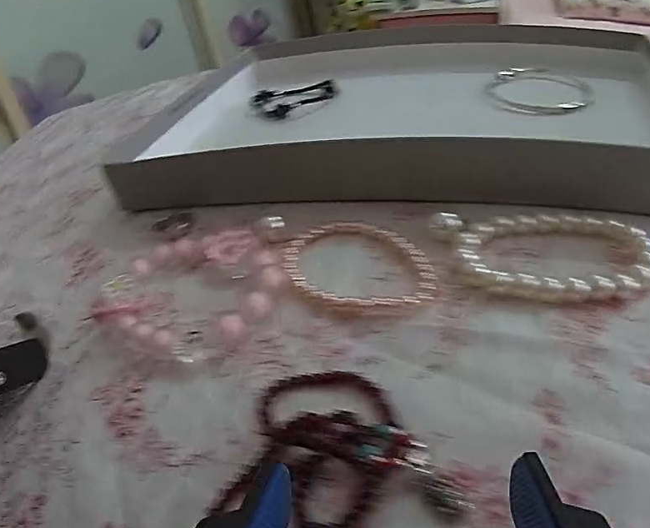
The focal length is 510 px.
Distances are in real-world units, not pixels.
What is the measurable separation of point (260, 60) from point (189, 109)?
103 mm

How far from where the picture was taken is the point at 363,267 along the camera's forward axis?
0.21 m

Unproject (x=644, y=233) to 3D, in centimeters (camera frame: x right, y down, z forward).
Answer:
(12.7, -1.6, 17.8)

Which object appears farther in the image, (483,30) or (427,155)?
(483,30)

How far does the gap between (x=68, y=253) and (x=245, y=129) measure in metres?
0.15

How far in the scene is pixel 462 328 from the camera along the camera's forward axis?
171 mm

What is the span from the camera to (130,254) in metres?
0.27

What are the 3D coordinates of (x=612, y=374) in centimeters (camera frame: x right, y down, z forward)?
(8.9, 3.3, 14.0)

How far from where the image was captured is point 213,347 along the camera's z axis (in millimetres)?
195

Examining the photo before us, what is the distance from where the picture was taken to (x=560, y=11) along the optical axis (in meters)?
1.51

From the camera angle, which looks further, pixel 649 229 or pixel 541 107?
pixel 541 107

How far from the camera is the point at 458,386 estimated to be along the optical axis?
0.15m

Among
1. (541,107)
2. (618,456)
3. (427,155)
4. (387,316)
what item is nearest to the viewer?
(618,456)

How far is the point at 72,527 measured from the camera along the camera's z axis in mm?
145

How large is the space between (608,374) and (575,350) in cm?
1.4

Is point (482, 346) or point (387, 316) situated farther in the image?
point (387, 316)

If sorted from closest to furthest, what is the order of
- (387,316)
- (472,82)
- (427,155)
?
(387,316) < (427,155) < (472,82)

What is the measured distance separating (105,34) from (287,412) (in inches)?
54.29

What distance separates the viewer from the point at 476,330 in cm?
16.9

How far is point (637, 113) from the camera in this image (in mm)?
268

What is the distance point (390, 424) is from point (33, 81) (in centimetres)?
121.7

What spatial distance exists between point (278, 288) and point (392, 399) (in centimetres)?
7.5

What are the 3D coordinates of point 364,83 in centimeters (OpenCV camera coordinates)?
(2.6, -13.8, 37.5)
